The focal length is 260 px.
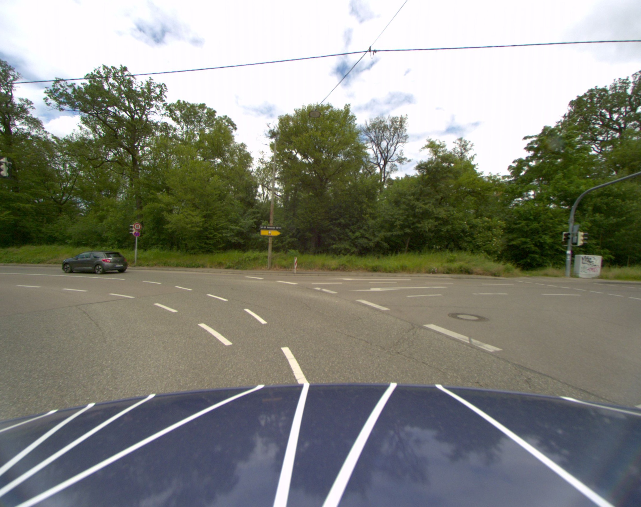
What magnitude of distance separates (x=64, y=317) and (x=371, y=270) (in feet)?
51.6

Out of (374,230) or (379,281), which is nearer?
(379,281)

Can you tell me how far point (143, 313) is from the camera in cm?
676

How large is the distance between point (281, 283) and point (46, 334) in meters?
8.97

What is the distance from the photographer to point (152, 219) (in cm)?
2647

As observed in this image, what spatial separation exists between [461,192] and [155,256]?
26898 millimetres

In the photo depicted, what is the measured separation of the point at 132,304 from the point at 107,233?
25.2m

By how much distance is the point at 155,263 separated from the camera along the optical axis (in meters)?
19.8

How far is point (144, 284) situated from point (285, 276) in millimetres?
7546

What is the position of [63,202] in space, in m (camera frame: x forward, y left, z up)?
(37.34, 39.46, 7.73)

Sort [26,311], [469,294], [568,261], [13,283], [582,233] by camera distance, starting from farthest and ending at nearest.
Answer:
[582,233], [568,261], [13,283], [469,294], [26,311]

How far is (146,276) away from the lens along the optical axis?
15554mm

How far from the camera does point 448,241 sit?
21750mm

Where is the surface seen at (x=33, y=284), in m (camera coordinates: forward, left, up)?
(11.76, 14.01, -1.51)

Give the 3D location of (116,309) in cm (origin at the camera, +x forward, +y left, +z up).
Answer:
(724, 603, -164)

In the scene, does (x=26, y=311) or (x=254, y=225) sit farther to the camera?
(x=254, y=225)

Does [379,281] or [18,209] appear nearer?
[379,281]

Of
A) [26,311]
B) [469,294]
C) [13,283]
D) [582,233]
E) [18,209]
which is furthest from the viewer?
[18,209]

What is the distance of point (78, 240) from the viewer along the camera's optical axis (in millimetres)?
27465

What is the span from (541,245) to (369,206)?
564 inches

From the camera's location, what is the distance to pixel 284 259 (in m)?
19.4

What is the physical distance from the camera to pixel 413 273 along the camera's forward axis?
18.3m

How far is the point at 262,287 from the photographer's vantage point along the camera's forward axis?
38.6 feet
